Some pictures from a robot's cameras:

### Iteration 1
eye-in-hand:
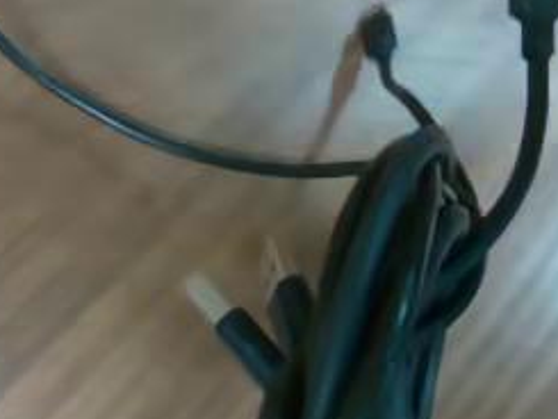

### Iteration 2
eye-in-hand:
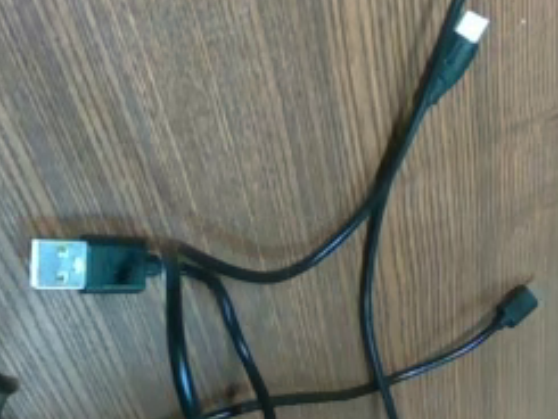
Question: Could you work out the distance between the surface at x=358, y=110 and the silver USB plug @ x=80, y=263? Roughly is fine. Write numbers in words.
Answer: Ninety millimetres

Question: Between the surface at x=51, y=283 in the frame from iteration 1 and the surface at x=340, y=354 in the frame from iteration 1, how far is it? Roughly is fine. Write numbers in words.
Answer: One hundred twenty millimetres

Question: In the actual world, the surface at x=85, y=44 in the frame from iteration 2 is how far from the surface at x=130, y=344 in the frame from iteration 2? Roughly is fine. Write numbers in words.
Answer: Eighty-four millimetres

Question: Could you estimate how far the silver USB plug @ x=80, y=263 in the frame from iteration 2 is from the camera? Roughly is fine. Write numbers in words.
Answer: One hundred eighty-eight millimetres

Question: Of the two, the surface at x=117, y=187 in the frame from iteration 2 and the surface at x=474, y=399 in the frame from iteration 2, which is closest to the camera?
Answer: The surface at x=117, y=187 in the frame from iteration 2

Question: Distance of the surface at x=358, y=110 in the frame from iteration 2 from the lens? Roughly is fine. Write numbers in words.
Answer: Two hundred eighteen millimetres

